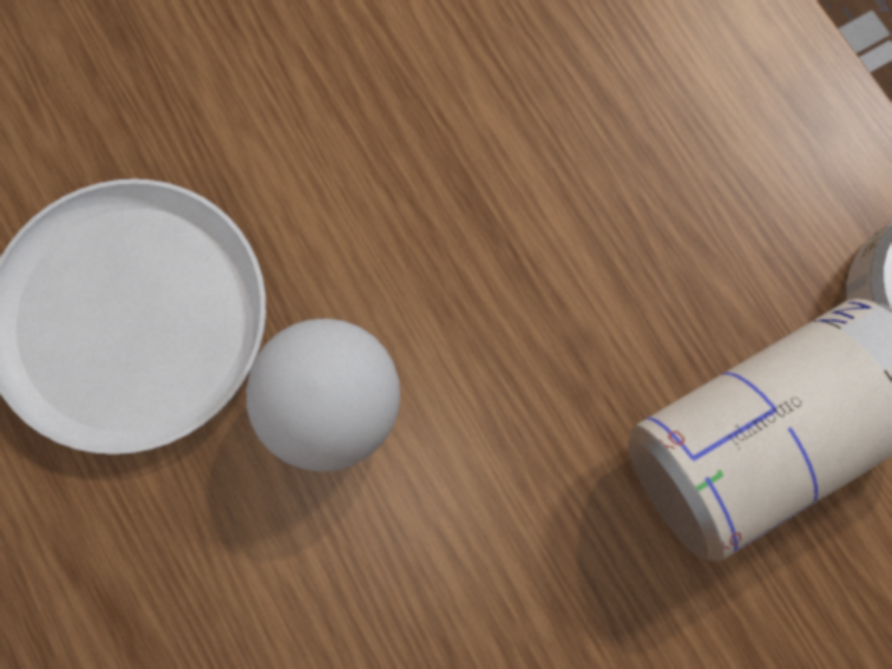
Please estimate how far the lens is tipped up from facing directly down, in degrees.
12°

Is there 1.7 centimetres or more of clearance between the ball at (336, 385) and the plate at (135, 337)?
No

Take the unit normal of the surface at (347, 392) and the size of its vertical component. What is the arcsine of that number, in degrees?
66°

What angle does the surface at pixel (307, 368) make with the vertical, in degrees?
80°

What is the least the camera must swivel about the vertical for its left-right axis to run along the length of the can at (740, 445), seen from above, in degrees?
30°

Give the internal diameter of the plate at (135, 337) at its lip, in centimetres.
12.8 centimetres

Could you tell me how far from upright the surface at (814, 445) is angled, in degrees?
73°

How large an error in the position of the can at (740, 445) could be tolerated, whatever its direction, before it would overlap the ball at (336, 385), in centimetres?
10.2 centimetres

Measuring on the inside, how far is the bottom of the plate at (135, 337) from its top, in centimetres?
1.1 centimetres

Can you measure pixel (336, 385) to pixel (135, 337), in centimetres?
12.5 centimetres

